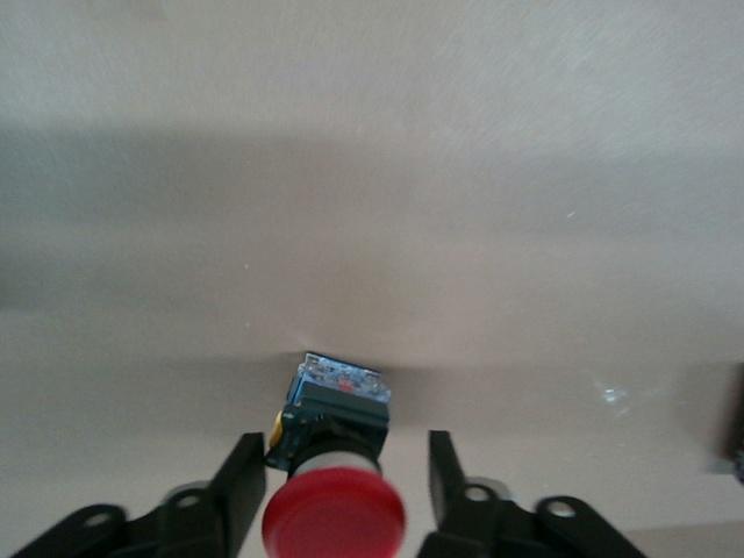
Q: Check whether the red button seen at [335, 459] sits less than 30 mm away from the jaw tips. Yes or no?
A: no
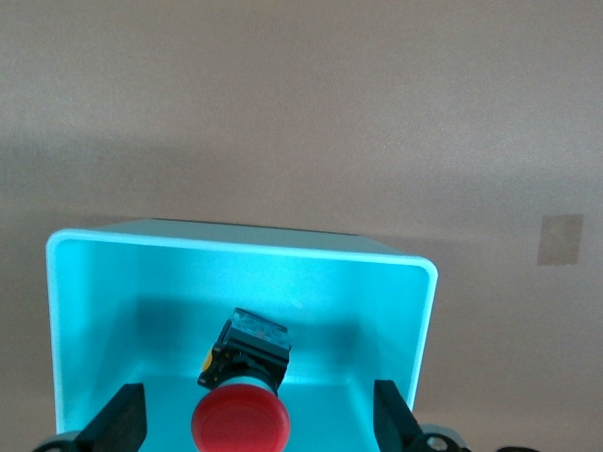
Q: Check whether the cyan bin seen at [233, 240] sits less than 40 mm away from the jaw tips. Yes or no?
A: no
